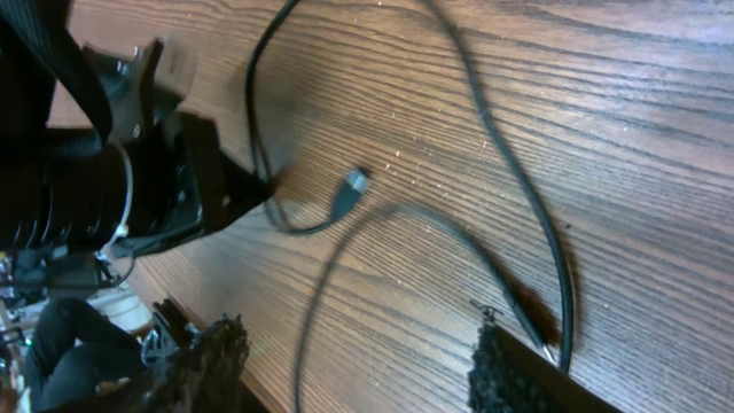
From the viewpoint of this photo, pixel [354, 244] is 26 cm away.
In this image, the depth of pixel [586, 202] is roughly 16 cm.
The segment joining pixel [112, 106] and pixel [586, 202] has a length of 27 cm.
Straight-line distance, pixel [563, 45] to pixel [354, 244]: 17 cm.
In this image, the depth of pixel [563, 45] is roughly 16 cm.
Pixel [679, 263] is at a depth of 14 cm.
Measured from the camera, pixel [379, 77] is 22 cm away.
